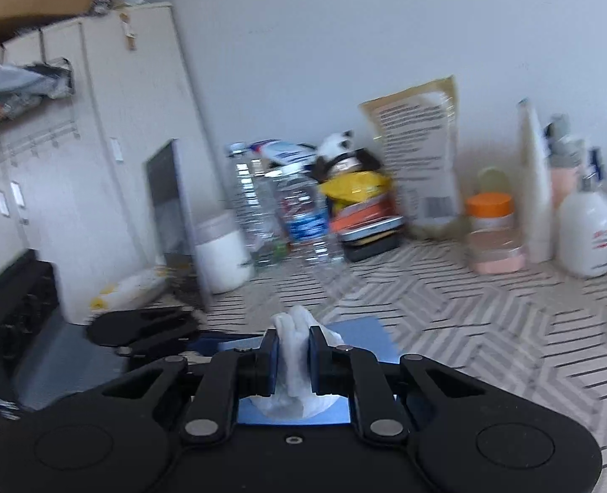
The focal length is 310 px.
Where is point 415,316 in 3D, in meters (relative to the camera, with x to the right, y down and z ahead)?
(0.108, 0.066, 0.284)

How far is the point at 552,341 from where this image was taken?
0.180m

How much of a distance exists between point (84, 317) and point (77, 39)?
993mm

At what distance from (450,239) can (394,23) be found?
0.403 meters

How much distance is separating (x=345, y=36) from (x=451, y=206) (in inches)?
16.81

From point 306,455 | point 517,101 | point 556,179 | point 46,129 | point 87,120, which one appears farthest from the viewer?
point 87,120

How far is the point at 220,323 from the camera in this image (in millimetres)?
386

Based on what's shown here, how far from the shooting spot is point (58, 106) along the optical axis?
71.7cm

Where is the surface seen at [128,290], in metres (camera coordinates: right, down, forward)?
(-0.378, 0.091, 0.598)

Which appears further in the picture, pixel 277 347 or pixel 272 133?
pixel 272 133

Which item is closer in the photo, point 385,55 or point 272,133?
point 385,55

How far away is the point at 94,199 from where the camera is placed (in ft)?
2.824

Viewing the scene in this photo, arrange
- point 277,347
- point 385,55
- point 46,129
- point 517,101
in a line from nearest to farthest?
point 277,347 < point 517,101 < point 385,55 < point 46,129

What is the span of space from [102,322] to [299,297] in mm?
250

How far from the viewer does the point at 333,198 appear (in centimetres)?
49.0

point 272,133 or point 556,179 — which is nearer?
point 556,179

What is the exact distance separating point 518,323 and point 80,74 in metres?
1.268

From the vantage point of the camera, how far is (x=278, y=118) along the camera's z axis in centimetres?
78.4

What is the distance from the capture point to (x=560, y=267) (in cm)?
26.2

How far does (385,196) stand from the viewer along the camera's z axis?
50.7 centimetres

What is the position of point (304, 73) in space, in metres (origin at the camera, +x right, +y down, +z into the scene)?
(0.006, -0.411, 0.663)

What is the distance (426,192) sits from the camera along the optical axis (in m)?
0.407

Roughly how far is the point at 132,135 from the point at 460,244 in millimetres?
1043
